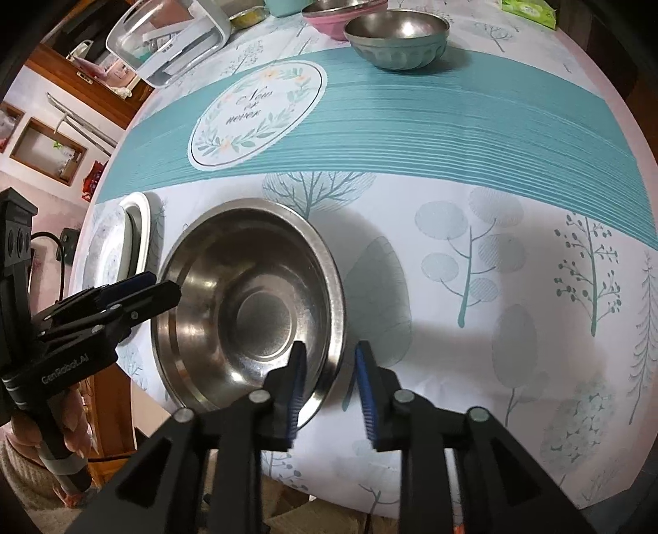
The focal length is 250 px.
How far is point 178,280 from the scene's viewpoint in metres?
0.17

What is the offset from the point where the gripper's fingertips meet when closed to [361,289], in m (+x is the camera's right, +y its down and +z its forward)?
(0.019, -0.032, 0.036)

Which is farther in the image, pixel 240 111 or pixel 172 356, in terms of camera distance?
pixel 240 111

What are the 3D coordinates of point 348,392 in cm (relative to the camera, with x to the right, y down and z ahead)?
(1.2, 7.2, 15.5)

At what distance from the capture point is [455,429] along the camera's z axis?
62mm

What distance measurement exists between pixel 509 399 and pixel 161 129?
1.983 ft

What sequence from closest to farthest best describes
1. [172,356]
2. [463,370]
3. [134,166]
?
[463,370] < [172,356] < [134,166]

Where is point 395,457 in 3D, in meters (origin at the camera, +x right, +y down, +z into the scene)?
(0.044, 0.117, 0.135)

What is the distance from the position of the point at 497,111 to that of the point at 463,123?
0.05 m

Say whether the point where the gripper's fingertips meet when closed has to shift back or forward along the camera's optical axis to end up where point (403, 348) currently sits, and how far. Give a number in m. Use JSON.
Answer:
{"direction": "forward", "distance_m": 0.020}

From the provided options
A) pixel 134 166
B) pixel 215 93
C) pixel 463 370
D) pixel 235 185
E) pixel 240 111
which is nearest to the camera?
pixel 463 370

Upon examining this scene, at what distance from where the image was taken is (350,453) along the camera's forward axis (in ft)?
0.47

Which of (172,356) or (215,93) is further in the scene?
(215,93)

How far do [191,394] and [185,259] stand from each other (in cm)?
9.9

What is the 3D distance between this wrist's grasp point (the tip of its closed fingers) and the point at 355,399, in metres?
0.05

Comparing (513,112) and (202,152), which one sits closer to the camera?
(513,112)

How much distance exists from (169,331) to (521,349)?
24.8cm

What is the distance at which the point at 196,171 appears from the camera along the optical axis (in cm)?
24.9

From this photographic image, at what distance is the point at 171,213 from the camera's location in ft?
0.82

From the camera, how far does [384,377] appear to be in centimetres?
9.2

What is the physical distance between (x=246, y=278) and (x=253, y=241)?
3.2 cm

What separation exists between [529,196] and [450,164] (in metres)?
0.07

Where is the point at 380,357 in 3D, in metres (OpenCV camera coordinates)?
(0.032, 0.047, 0.153)

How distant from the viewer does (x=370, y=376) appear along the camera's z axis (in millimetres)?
91

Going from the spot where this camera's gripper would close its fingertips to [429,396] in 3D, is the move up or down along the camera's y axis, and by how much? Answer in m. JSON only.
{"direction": "down", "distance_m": 0.035}

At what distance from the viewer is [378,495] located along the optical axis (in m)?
0.13

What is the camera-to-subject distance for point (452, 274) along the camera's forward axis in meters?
0.15
